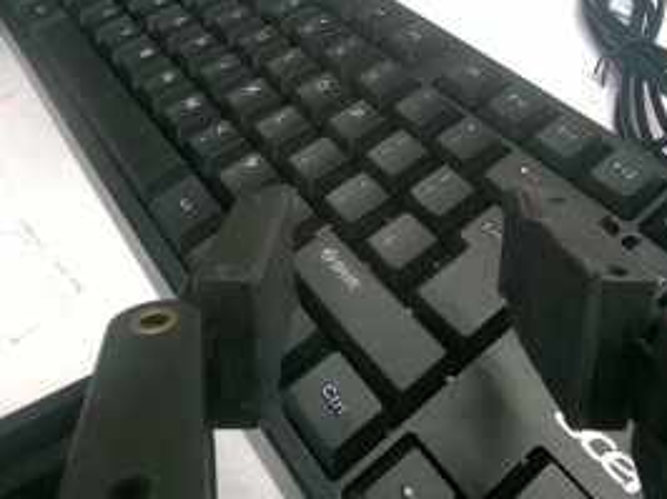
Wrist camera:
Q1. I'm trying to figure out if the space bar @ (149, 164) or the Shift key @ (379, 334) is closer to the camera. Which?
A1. the Shift key

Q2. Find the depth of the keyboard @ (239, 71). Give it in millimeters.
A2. 190 mm

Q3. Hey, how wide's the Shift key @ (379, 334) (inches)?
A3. 0.7 in

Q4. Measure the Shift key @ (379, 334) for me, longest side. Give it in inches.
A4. 1.9 in

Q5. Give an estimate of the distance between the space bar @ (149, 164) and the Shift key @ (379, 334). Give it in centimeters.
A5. 9.2 cm

